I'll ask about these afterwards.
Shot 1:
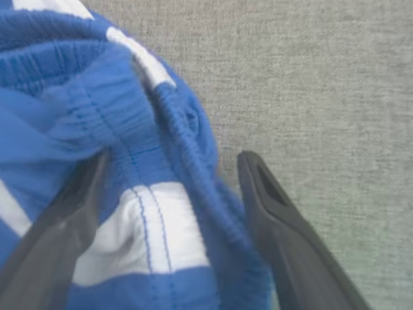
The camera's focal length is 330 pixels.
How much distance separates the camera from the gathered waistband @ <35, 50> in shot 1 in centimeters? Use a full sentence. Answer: Measured from the camera, the gathered waistband @ <35, 50> in shot 1 is 8.9 cm away.
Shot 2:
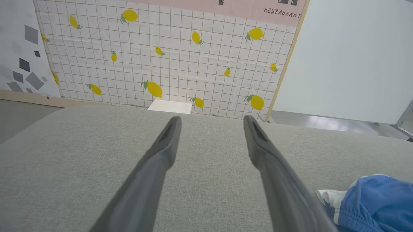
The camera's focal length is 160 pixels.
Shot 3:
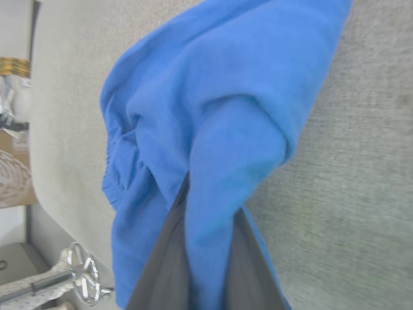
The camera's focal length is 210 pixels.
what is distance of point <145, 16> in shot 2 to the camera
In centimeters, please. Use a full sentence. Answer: The estimated depth of point <145, 16> in shot 2 from the camera is 70.7 cm.
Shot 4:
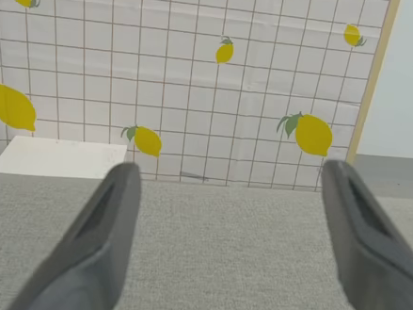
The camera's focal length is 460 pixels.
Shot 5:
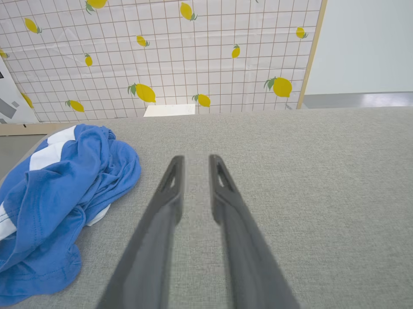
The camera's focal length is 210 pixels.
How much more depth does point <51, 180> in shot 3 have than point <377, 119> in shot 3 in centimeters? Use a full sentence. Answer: The range offset of point <51, 180> in shot 3 beyond point <377, 119> in shot 3 is 25.4 cm.
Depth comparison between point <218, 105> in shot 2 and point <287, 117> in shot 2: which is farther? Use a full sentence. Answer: Comparing point <218, 105> in shot 2 with point <287, 117> in shot 2, the object at greater depth is point <287, 117> in shot 2.
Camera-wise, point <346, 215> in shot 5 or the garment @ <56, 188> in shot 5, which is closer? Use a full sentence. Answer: Between point <346, 215> in shot 5 and the garment @ <56, 188> in shot 5, the one that comes first in depth is the garment @ <56, 188> in shot 5.
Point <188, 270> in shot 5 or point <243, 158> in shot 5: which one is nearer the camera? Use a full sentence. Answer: Out of point <188, 270> in shot 5 and point <243, 158> in shot 5, closest to the camera is point <188, 270> in shot 5.
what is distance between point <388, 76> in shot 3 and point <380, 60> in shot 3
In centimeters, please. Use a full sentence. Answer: The vector from point <388, 76> in shot 3 to point <380, 60> in shot 3 has a length of 0.8 cm.
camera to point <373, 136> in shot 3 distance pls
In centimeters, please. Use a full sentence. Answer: The camera's distance to point <373, 136> in shot 3 comes out to 9.9 cm.
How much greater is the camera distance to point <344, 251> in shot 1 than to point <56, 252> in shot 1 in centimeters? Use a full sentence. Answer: Compared with point <56, 252> in shot 1, point <344, 251> in shot 1 is farther from the lens by 4.0 cm.
